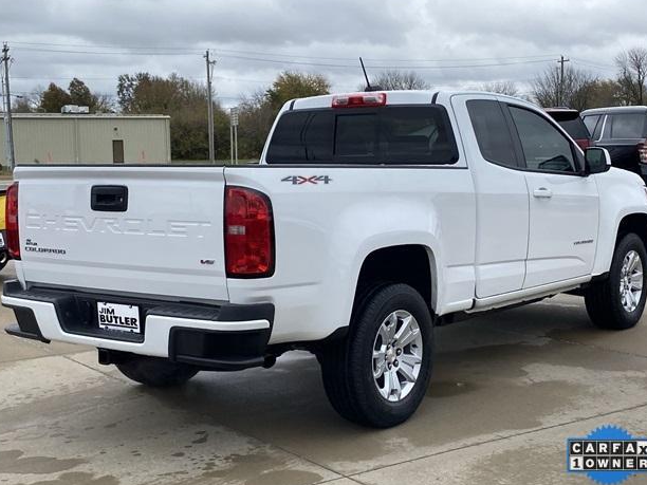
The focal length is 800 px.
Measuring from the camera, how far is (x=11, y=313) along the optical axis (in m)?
8.23

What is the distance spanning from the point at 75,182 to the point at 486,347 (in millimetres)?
3757

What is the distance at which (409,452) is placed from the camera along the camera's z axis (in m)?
4.29

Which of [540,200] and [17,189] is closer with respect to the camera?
[17,189]

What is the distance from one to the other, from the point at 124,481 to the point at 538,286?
3282 mm

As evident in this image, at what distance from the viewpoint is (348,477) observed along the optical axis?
3978mm

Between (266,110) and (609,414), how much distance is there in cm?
5897

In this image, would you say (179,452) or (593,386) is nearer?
(179,452)

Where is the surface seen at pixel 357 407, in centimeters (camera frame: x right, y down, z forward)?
(19, 90, 440)

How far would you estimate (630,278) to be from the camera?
715 centimetres

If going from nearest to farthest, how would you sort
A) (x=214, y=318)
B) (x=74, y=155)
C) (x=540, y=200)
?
(x=214, y=318), (x=540, y=200), (x=74, y=155)

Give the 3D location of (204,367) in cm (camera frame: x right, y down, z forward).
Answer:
(-60, 63, 402)

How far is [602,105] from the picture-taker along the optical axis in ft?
179

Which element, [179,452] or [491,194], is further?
[491,194]

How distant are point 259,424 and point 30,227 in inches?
69.8

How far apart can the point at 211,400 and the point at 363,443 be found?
132 centimetres

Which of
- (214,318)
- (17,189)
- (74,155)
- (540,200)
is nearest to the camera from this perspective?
(214,318)

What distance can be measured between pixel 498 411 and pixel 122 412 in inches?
93.9

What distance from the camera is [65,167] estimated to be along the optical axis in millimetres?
4387

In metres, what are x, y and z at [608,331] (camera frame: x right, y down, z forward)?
(2.53, 0.79, 7.13)

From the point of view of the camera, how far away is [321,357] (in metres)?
4.44

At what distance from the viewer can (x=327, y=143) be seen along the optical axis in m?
5.93

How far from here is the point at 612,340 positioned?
6.76 metres
